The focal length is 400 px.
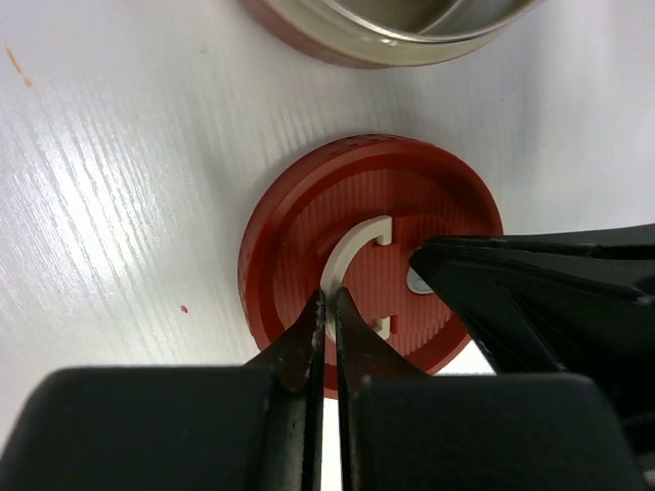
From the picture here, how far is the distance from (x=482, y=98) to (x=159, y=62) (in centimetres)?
13.0

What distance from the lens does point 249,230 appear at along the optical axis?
15.6 centimetres

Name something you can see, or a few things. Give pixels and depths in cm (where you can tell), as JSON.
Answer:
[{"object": "white half-ring handle", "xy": [348, 251]}, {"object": "lunch box", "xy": [389, 46], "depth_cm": 10.3}]

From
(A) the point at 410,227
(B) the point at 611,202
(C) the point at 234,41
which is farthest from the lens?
(B) the point at 611,202

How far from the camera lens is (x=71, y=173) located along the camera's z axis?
0.447ft

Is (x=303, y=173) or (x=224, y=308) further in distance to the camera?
(x=224, y=308)

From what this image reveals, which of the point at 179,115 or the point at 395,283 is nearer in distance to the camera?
the point at 179,115

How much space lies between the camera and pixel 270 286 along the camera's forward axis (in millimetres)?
158

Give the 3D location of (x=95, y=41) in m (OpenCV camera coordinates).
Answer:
(-0.076, -0.066, 0.127)

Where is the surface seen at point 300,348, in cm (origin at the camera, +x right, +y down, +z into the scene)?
(-0.7, 2.3, 9.0)

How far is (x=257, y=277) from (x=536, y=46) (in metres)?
0.155

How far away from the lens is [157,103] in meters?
0.137

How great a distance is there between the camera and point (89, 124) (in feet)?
0.437

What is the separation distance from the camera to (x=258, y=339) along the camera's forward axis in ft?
0.519

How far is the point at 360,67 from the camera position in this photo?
0.151 m

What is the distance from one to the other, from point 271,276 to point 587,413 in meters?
0.132

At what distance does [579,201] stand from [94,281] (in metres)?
0.230

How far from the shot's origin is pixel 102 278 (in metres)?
0.150
